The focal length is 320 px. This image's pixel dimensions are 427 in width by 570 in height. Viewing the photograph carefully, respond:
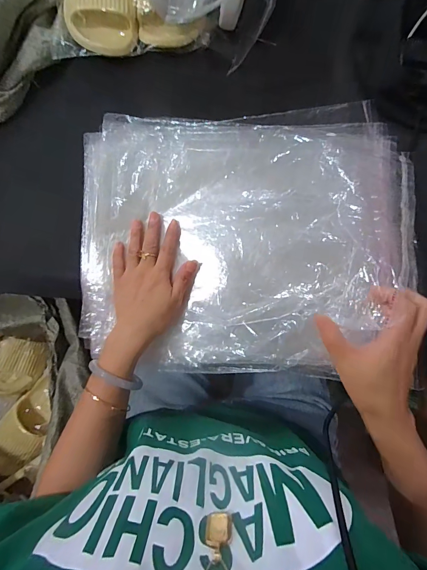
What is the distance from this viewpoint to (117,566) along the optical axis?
205 millimetres

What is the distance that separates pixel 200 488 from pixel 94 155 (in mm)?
397

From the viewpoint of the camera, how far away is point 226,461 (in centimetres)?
29.9

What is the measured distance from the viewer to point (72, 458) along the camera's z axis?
0.37 meters

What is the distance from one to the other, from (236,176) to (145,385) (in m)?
0.41

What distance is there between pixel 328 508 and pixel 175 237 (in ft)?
1.05

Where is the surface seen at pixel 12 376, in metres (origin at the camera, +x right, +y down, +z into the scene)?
(-0.432, 0.194, 0.743)

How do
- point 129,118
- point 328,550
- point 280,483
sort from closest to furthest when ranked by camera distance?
1. point 328,550
2. point 280,483
3. point 129,118

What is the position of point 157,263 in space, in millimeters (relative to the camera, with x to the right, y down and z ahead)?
(-69, -30, 406)

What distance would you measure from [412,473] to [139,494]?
9.57 inches

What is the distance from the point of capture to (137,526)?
0.749ft

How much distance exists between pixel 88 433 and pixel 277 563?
241 millimetres

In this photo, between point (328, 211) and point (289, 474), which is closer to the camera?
point (289, 474)

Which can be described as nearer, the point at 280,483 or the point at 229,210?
the point at 280,483

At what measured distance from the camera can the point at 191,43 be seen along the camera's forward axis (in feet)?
1.53

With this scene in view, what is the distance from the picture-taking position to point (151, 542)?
8.69 inches

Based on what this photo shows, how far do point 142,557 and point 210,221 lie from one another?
1.076 ft

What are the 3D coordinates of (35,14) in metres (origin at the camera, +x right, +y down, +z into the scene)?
(-0.268, -0.414, 0.476)

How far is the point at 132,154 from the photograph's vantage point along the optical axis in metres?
0.41

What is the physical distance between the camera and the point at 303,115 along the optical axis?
0.41 m

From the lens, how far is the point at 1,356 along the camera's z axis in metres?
0.73

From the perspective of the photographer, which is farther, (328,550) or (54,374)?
(54,374)

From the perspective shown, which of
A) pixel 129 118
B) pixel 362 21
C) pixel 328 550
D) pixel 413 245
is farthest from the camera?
pixel 362 21
